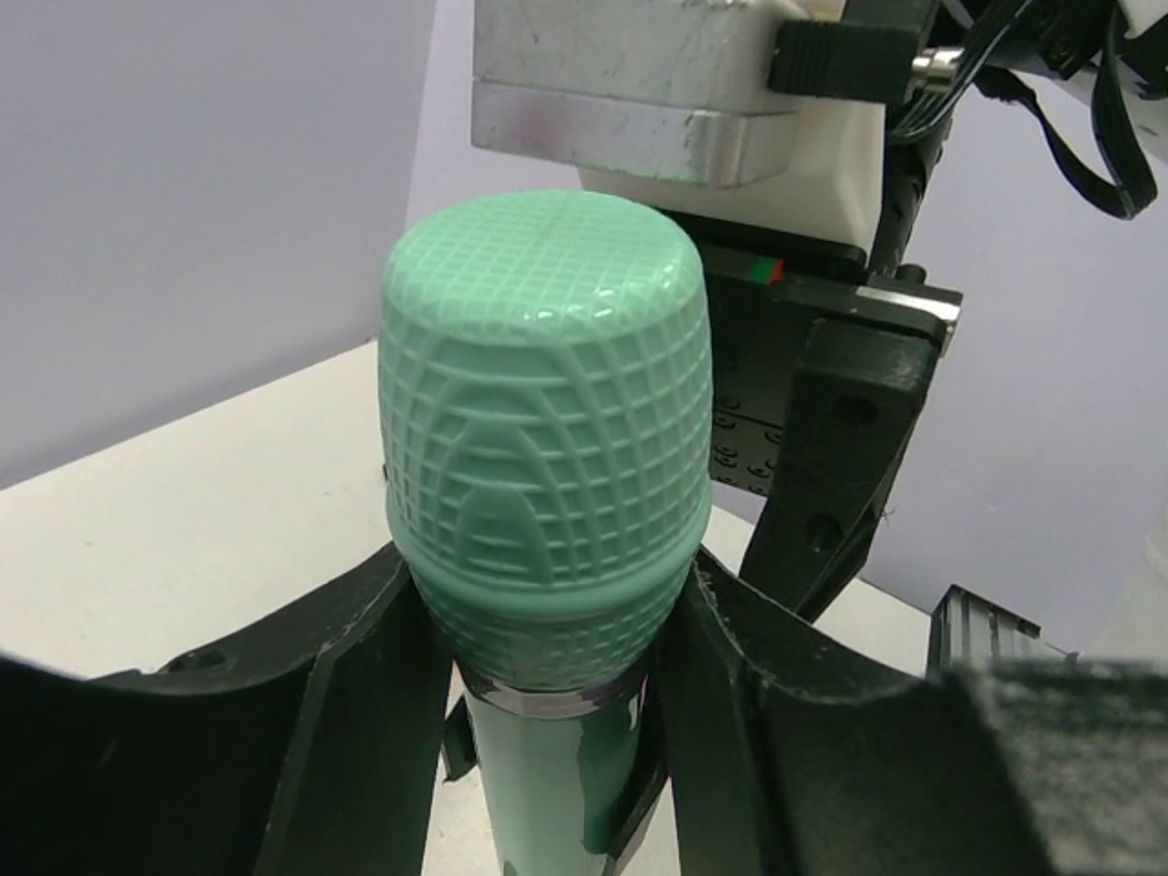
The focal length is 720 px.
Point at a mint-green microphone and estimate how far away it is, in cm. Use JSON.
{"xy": [544, 323], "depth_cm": 7.1}
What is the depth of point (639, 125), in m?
0.09
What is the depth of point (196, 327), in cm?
65.8
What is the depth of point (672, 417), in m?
0.08
